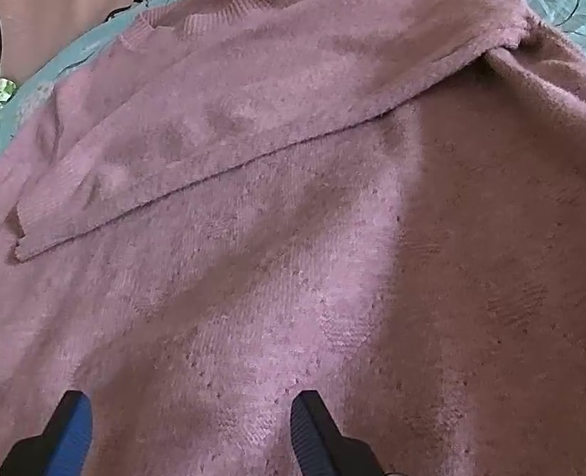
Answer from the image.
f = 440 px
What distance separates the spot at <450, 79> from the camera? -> Its depth is about 0.222 meters.
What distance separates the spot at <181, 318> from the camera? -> Its depth is about 0.186 meters.
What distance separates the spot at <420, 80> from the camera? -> Its depth is about 0.222 meters.
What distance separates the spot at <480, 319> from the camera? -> Its depth is about 0.142 meters.
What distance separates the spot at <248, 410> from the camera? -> Its depth is about 0.148 meters.
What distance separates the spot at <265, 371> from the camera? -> Its depth is about 0.156 meters.
